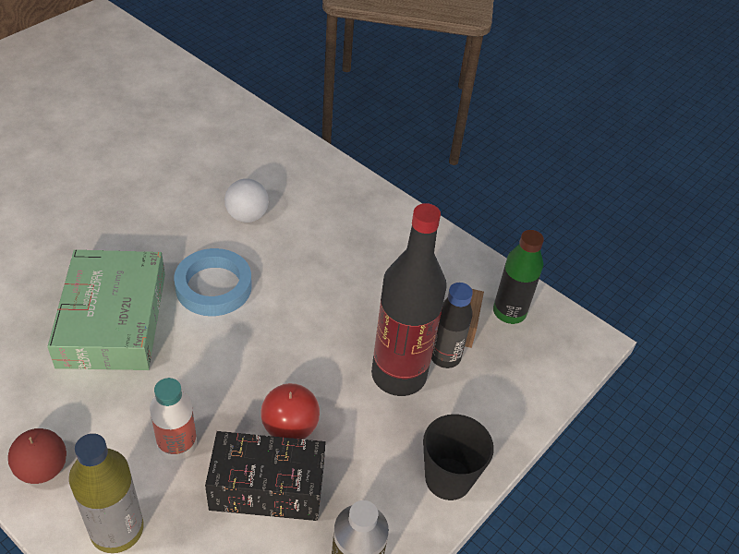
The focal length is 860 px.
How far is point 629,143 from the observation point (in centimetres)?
265.2

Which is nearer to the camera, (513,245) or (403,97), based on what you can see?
(513,245)

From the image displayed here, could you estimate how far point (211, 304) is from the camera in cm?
118.8

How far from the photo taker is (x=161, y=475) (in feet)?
3.404

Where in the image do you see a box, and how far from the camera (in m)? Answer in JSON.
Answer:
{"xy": [265, 475], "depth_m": 0.977}

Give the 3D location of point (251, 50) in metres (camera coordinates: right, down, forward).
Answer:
(-0.388, -0.747, 2.832)

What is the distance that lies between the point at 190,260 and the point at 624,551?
110.3 centimetres

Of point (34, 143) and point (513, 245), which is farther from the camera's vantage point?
point (513, 245)

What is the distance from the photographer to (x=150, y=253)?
3.964ft

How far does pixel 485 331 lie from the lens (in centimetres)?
122.4

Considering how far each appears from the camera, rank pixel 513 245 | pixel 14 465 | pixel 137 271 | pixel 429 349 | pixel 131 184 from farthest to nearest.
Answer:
pixel 513 245 > pixel 131 184 > pixel 137 271 > pixel 429 349 > pixel 14 465

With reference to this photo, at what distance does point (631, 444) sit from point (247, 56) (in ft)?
5.627

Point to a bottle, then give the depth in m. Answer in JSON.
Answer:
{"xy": [519, 279], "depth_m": 1.166}

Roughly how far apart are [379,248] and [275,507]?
0.463m

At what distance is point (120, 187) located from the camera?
1.362 m

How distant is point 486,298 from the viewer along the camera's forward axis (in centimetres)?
126.5

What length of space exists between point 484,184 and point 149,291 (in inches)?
58.44

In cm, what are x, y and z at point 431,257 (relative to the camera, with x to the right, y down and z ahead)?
(7.1, -2.3, 97.9)

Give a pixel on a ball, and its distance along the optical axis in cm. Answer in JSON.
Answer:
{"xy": [246, 200], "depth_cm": 128.3}

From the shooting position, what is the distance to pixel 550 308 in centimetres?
126.1
